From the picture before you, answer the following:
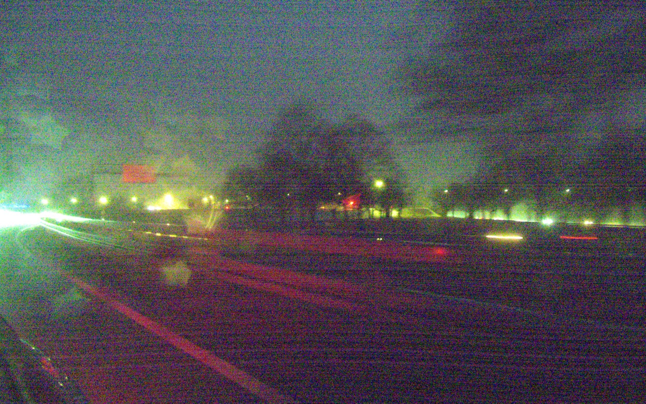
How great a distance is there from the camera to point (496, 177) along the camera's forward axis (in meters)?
54.2

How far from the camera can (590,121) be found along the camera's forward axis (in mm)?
6783

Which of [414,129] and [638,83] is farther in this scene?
[414,129]

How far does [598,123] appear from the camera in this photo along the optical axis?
6005 mm

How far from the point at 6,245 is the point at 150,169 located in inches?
1368

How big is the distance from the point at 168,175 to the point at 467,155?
45204mm

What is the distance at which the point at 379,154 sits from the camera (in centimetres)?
3783

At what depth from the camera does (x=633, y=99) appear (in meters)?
5.35

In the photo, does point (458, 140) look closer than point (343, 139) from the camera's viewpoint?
Yes

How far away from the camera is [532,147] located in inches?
305

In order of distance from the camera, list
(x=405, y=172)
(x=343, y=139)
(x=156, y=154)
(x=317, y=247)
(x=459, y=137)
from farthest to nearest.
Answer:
(x=156, y=154), (x=405, y=172), (x=343, y=139), (x=317, y=247), (x=459, y=137)

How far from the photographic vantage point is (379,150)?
34.9 meters

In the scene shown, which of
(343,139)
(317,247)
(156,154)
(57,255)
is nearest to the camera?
(57,255)

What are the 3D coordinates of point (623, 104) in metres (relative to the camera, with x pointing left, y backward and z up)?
(-5.04, -5.53, 1.54)

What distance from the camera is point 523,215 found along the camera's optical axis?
7.29 m

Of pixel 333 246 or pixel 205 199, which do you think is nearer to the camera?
pixel 333 246

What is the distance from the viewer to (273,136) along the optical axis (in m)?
35.9

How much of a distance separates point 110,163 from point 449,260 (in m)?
46.0

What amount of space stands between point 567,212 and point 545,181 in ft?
2.50

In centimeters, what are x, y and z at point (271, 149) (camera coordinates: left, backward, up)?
(498, -3583, 529)

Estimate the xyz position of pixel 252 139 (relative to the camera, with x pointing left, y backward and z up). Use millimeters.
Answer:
(7600, -38820, 6919)

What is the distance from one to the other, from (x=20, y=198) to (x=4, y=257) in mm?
54678

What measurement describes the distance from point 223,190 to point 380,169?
27.0 meters
